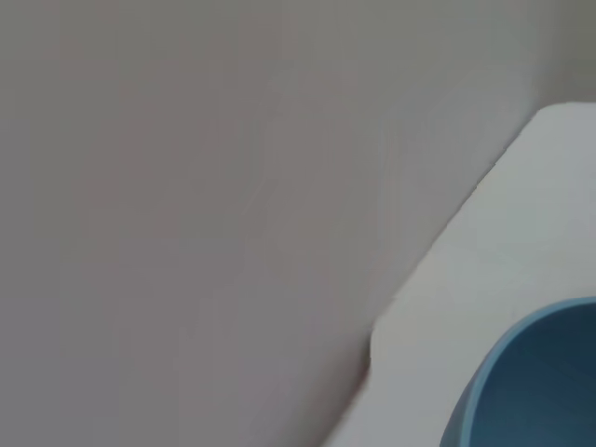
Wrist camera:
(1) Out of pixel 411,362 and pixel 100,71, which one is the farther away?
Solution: Pixel 411,362.
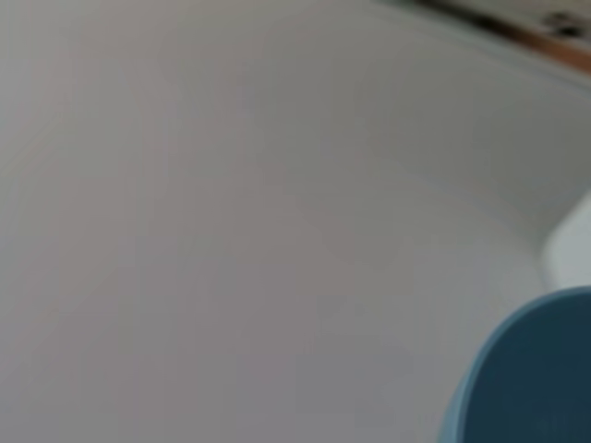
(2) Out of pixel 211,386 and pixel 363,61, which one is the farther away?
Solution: Pixel 363,61.
